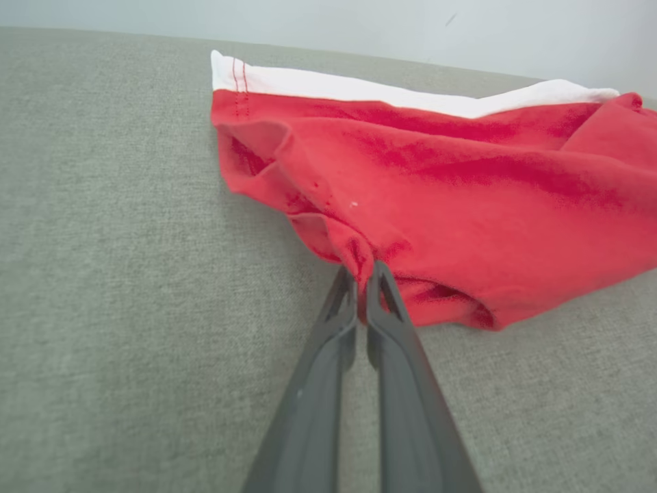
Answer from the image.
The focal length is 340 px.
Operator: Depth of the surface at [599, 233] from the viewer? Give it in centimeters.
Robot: 13.7 centimeters
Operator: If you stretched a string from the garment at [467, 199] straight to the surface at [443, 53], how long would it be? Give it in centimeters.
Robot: 40.9 centimeters
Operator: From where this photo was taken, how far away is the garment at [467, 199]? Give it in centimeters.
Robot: 14.6 centimeters
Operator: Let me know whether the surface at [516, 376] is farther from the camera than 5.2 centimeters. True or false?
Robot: true
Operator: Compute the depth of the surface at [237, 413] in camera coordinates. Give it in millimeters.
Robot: 101 millimeters
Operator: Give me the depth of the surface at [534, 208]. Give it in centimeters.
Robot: 14.3 centimeters
